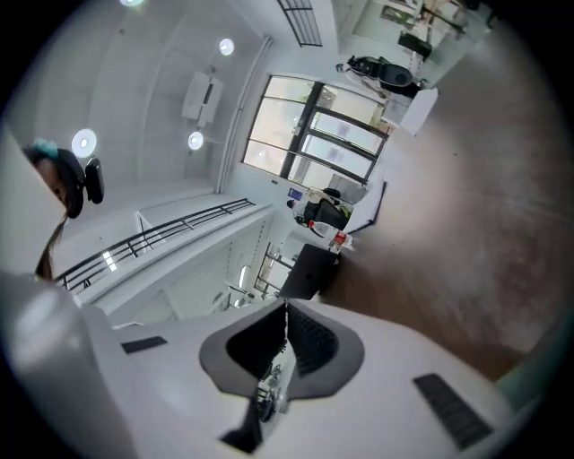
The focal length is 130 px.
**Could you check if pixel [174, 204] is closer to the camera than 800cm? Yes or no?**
yes

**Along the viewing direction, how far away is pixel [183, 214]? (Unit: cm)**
302.0cm

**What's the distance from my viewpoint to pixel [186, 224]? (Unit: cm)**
256.5cm

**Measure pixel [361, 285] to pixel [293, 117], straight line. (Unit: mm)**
4834mm

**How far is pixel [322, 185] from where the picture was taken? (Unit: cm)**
397.0cm

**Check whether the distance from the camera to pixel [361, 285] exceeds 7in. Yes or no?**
yes

